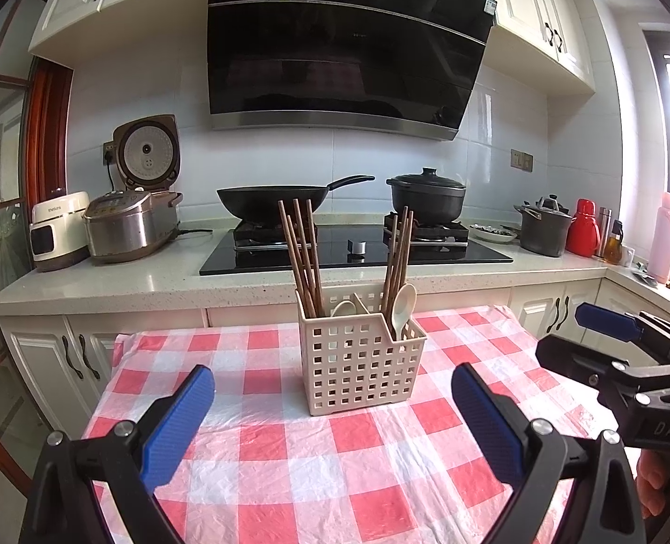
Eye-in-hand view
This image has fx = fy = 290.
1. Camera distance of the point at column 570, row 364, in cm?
Around 10.2 centimeters.
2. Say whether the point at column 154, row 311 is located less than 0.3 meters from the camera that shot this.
no
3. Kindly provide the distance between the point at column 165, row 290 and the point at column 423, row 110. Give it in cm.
About 98.6 centimeters apart.
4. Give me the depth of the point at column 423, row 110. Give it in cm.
Approximately 90.1 centimeters.
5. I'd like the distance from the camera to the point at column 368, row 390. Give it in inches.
I'd estimate 13.4 inches.
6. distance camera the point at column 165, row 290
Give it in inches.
18.8 inches from the camera.
